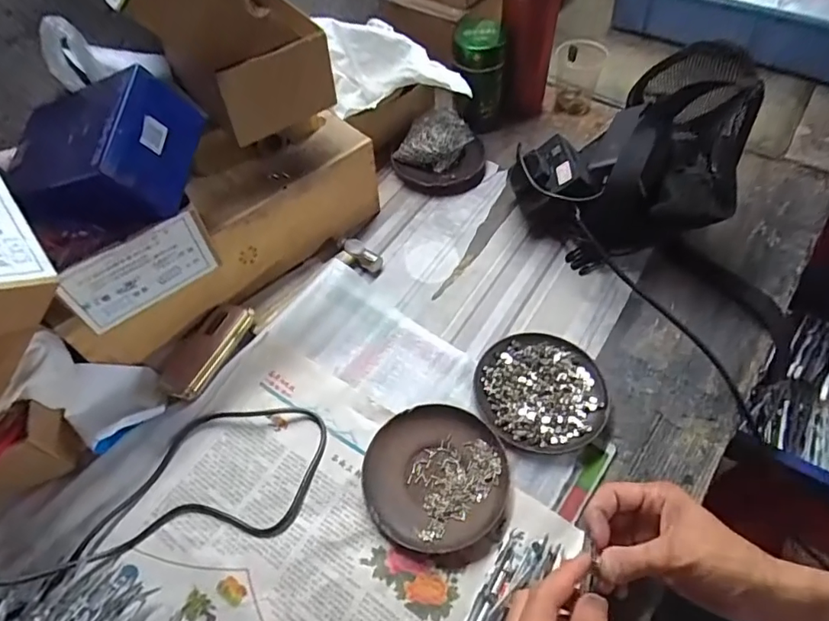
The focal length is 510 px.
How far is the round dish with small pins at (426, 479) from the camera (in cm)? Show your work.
Edges: (435, 403), (435, 555)
True size ~ 12.6 cm
Size in the image = 555 - 403 = 152 px
Distance = focal length * true size / size in the image = 510 * 12.6 / 152 = 42.3 cm
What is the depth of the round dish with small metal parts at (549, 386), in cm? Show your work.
Edges: (474, 393), (608, 393)
True size ~ 12.2 cm
Size in the image = 608 - 474 = 134 px
Distance = focal length * true size / size in the image = 510 * 12.2 / 134 = 46.4 cm
